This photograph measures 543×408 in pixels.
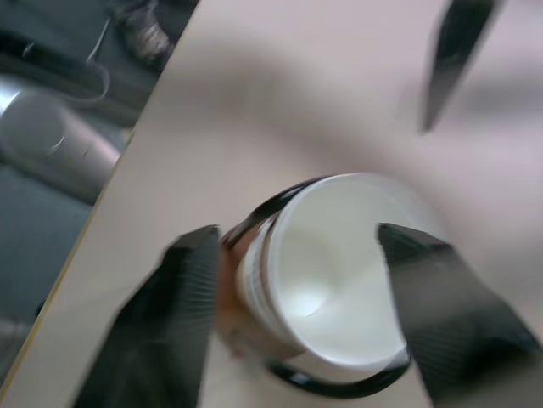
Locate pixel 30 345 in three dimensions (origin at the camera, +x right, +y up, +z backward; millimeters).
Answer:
(-148, -89, -207)

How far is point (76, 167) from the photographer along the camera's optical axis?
1.354 ft

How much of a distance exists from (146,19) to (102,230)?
1002mm

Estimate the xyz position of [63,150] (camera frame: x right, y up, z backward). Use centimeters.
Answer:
(-23.9, 6.2, -38.7)

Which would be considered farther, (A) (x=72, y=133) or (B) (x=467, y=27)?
(A) (x=72, y=133)

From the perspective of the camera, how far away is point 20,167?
0.370 meters

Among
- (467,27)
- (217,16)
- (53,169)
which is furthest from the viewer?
(53,169)

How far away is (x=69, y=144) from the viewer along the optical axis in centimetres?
39.4

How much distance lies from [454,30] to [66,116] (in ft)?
1.366

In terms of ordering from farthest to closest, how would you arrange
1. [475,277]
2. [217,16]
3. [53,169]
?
[53,169] → [217,16] → [475,277]

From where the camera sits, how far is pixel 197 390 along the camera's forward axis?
75 millimetres

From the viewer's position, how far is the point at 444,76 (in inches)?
5.05

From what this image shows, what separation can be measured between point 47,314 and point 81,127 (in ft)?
0.926

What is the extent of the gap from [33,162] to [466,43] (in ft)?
1.373

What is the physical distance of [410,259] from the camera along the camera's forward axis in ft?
0.276

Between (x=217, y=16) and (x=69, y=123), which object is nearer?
(x=217, y=16)

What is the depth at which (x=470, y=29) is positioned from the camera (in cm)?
11.9

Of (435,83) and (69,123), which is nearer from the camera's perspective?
(435,83)

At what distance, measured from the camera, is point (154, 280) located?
70mm

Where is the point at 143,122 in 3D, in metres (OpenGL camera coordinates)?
(-0.096, 0.063, -0.260)

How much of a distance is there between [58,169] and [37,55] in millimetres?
821

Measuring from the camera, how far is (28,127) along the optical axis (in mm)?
355
